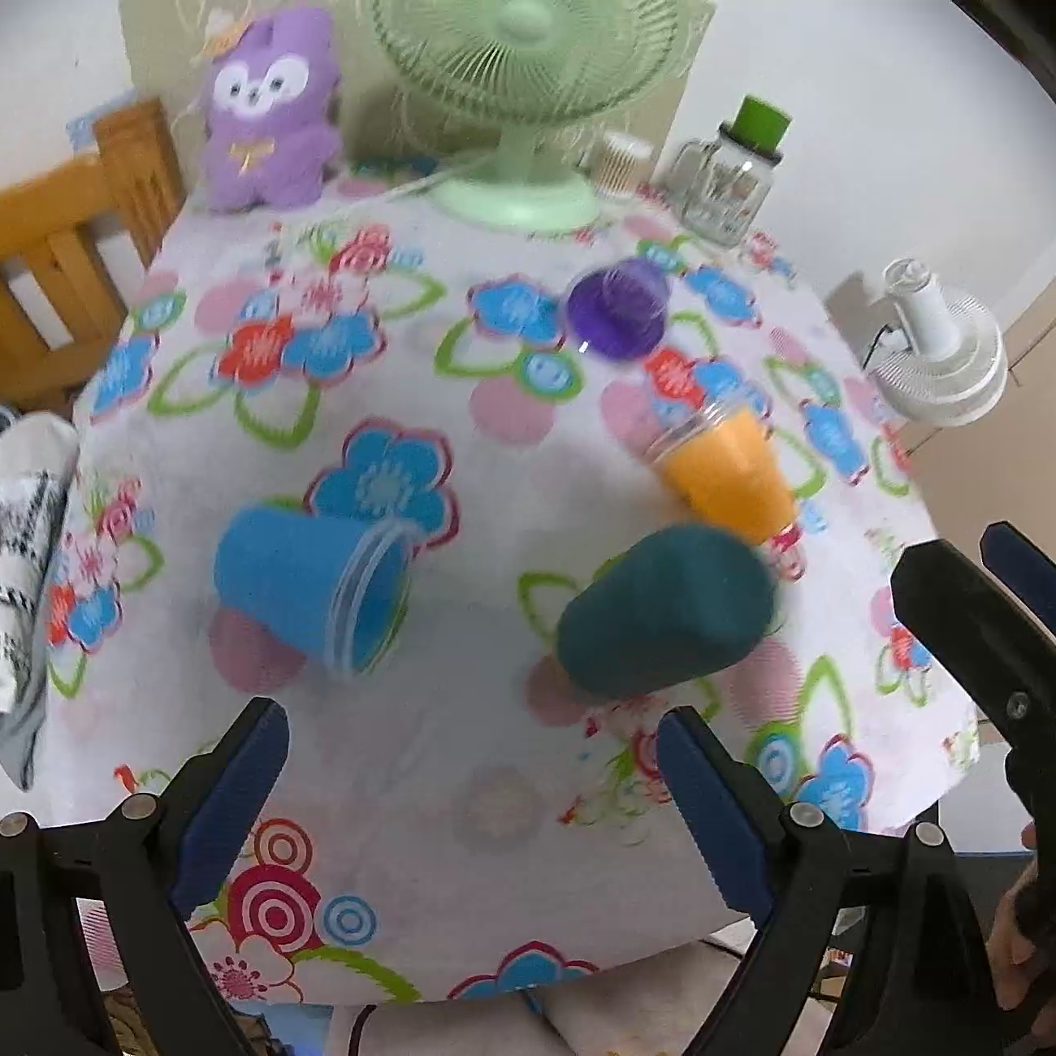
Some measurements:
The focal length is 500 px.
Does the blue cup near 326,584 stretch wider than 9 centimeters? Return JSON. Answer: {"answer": false}
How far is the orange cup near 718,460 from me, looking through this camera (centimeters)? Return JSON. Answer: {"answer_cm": 24.6}
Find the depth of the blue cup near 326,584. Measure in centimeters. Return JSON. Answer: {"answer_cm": 18.5}
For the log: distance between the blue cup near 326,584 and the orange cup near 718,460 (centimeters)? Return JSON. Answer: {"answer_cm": 21.1}
